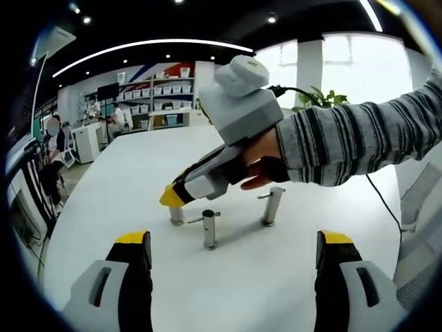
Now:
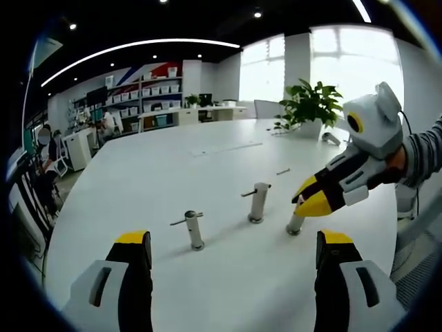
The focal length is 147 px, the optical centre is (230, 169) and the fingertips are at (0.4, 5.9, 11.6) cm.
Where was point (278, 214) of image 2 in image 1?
[292, 218]
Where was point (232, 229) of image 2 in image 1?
[245, 230]
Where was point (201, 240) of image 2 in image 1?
[214, 240]
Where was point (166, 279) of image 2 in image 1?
[174, 276]
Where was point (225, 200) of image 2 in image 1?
[241, 201]
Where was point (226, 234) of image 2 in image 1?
[239, 235]
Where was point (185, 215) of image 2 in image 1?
[203, 214]
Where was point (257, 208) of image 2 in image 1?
[271, 211]
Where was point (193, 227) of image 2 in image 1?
[210, 226]
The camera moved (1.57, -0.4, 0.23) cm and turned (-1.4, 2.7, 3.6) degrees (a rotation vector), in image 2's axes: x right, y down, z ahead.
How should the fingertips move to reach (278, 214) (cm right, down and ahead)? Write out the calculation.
In image 1: (292, 218)
Lens distortion: small
Without the rotation = (292, 218) rotated by (1.4, -2.7, -3.6) degrees = (286, 210)
Shift in x = 286 − 278 = 8 px, too small to triangulate
Depth by eye ≈ 23.7 cm
Right of the camera ≈ 8.4 cm
Down from the camera ≈ 7.7 cm
From the fingertips = (right, down, depth) − fingertips = (8.4, 7.7, 23.7) − (0.4, 5.9, 11.6) = (8.0, 1.8, 12.1) cm
Between the fingers? no
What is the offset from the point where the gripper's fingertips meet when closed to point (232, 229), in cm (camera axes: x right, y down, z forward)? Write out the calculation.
In image 1: (245, 230)
Lens distortion: too large to triangulate
Depth by eye ≈ 20.8 cm
Right of the camera ≈ 0.3 cm
Down from the camera ≈ 9.0 cm
From the fingertips = (right, down, depth) − fingertips = (0.3, 9.0, 20.8) − (0.4, 5.9, 11.6) = (-0.1, 3.1, 9.2) cm
Between the fingers? no
